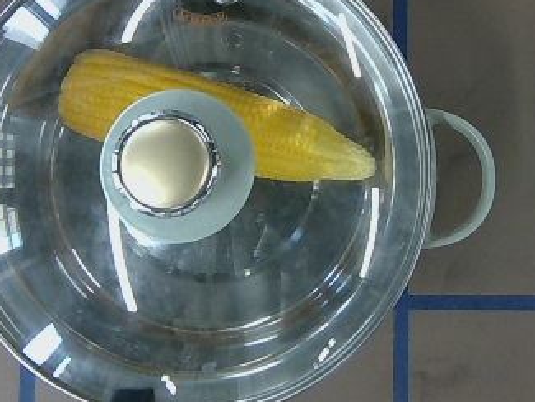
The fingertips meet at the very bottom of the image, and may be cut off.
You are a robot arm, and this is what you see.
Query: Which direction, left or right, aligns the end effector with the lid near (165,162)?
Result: left
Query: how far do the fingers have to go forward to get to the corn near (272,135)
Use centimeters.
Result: 26.7
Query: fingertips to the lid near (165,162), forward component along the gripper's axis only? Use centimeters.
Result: 16.1
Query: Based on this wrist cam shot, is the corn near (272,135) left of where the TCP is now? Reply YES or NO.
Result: YES.
